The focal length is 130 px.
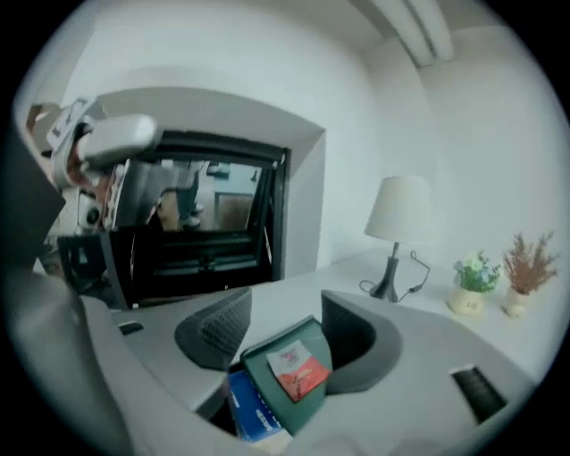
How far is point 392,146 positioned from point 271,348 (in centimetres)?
117.8

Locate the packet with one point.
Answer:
(297, 371)

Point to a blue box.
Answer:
(249, 410)

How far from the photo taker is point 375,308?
0.214ft

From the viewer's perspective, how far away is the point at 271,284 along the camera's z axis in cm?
44.4

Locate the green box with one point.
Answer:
(259, 367)

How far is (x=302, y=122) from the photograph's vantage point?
444mm

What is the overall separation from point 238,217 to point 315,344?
4.383ft

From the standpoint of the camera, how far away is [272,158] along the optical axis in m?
0.655

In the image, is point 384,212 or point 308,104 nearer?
point 384,212

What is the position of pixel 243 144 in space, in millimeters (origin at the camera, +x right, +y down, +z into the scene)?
(-205, -412, 579)

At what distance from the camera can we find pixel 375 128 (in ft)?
2.231

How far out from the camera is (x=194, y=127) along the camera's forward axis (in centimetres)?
43.0

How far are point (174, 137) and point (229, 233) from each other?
0.949m

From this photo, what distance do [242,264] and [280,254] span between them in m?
0.404

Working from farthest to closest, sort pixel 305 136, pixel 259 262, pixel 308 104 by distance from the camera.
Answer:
1. pixel 259 262
2. pixel 305 136
3. pixel 308 104

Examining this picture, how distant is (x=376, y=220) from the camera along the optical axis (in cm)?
31.4

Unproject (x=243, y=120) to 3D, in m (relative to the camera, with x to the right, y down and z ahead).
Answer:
(-0.168, -0.427, 0.437)

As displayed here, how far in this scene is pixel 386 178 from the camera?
0.305m

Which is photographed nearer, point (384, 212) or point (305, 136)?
point (384, 212)
